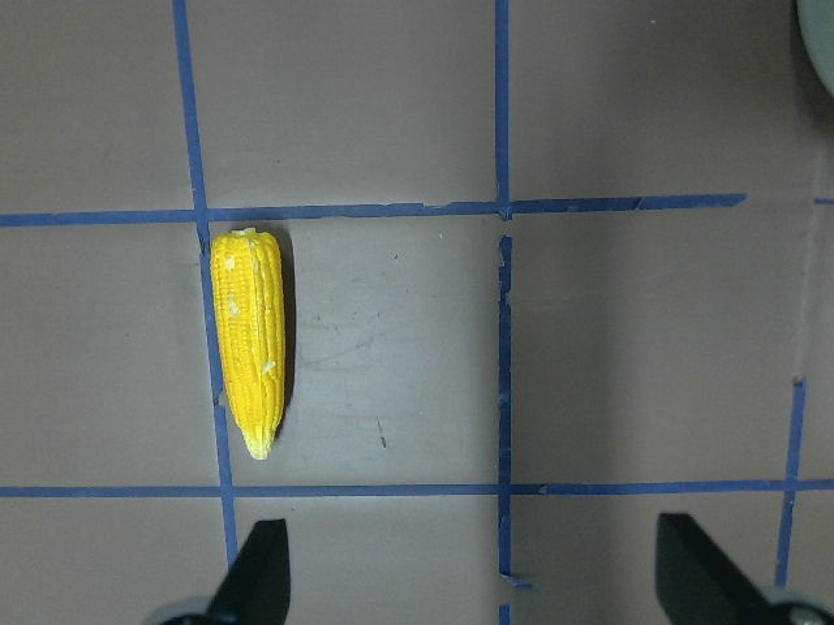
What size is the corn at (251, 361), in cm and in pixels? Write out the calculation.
Physical size ≈ 18.3 cm
Edges: (243, 231), (258, 458)
Size in the image = √((258 - 243)² + (458 - 231)²) = 227 px
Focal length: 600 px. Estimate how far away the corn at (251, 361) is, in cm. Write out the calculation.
Distance from the camera = focal length · physical size / size in the image = 600 · 18.3 / 227 = 48.4 cm
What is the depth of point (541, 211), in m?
0.470
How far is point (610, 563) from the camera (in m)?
0.529
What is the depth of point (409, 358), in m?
0.497
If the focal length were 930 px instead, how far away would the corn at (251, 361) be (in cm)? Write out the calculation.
Distance from the camera = focal length · physical size / size in the image = 930 · 18.3 / 227 = 75.0 cm
